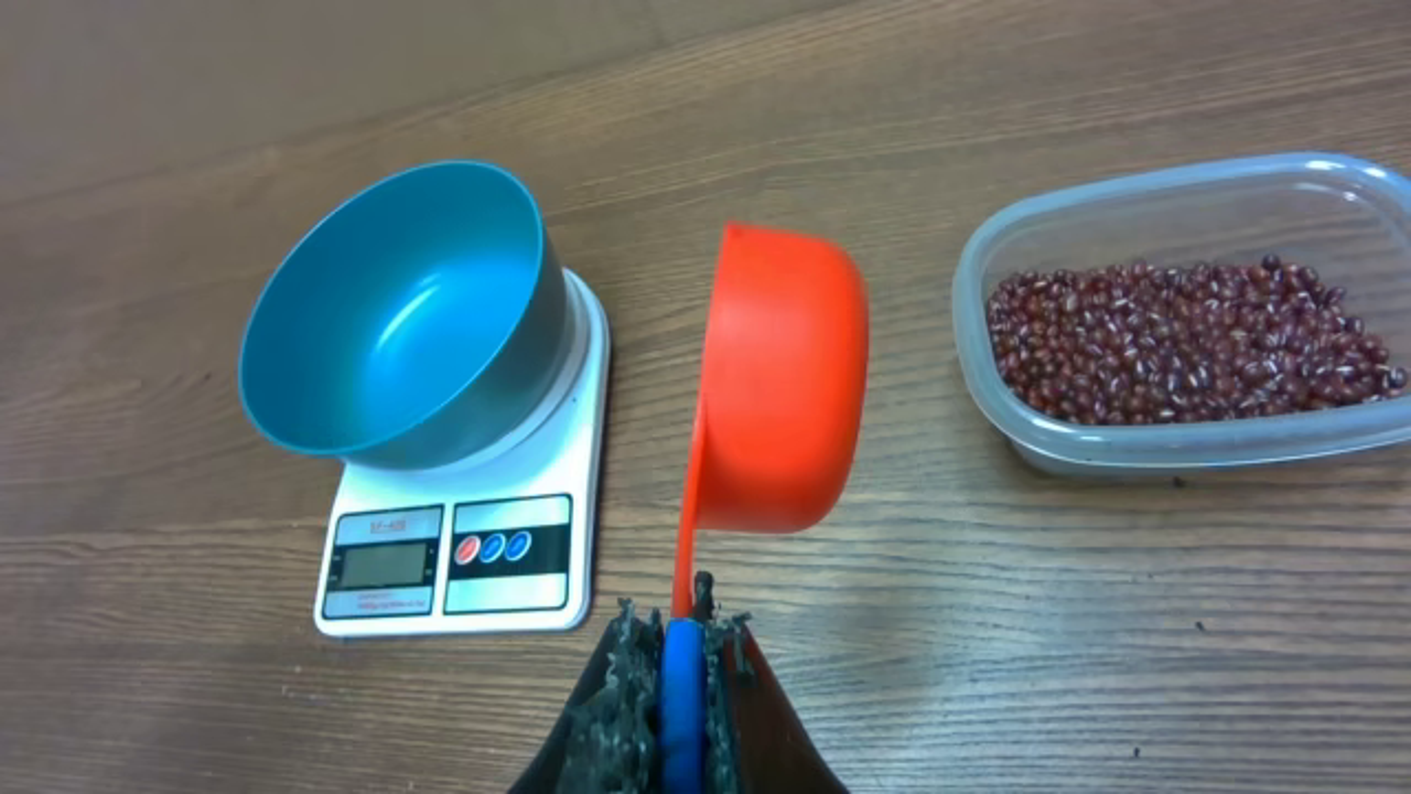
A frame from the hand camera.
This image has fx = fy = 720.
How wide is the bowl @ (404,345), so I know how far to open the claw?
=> 16.4 centimeters.
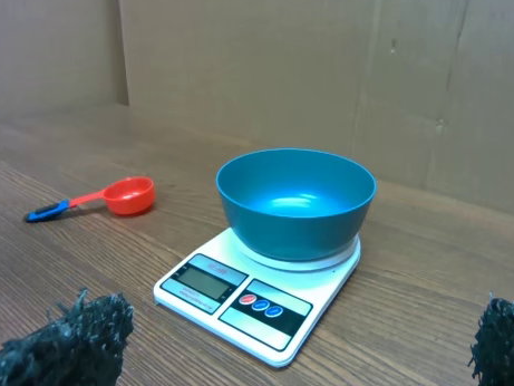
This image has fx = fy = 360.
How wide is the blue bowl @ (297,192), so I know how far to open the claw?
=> 13.6 centimeters.
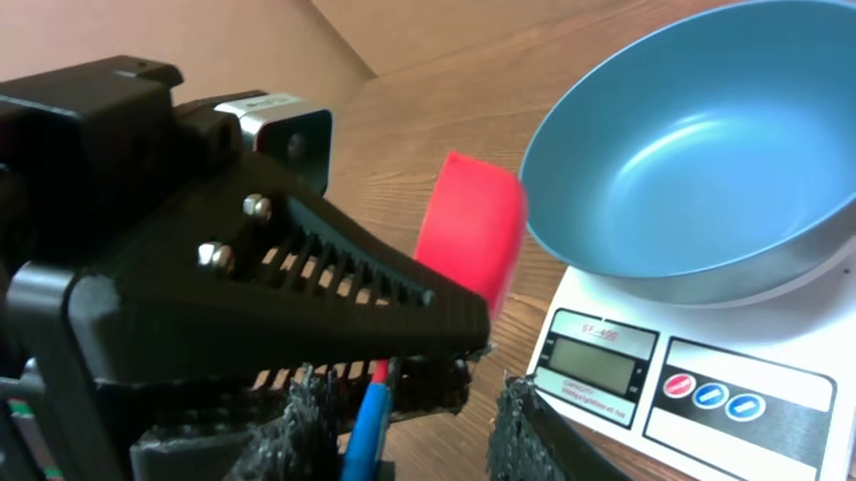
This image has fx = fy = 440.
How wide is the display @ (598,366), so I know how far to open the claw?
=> 2.0 centimeters.
